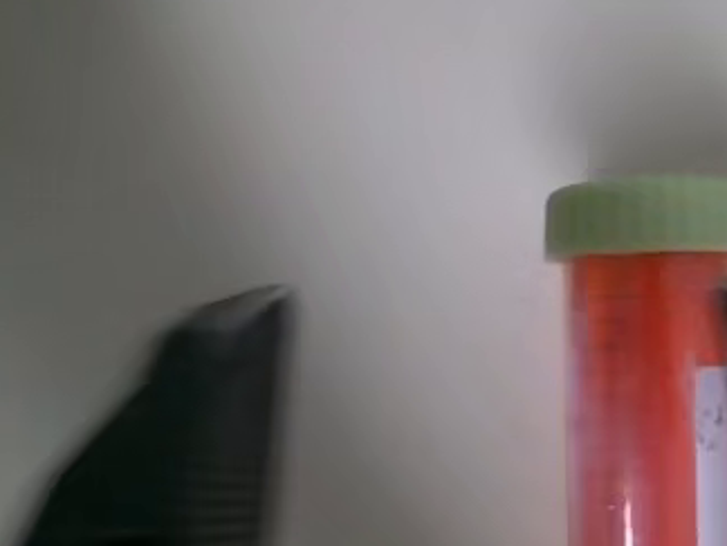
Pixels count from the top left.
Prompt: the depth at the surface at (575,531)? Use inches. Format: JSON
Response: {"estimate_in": 5.4}

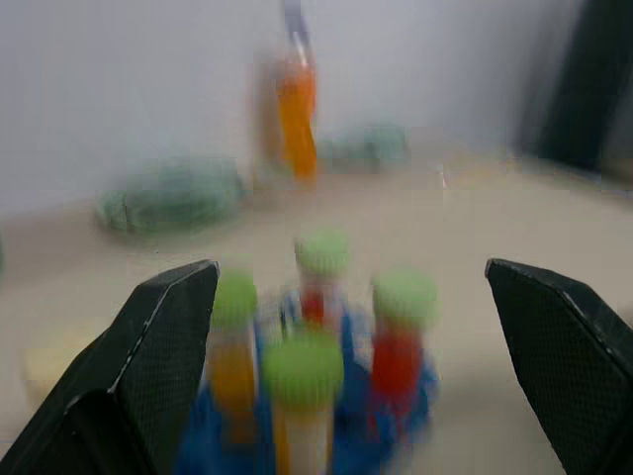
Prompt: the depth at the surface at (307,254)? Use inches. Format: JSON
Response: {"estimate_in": 9.5}

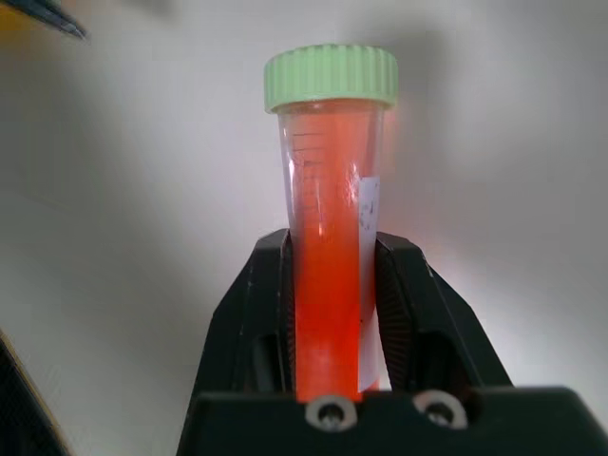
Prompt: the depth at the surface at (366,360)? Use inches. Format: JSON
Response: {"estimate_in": 3.8}

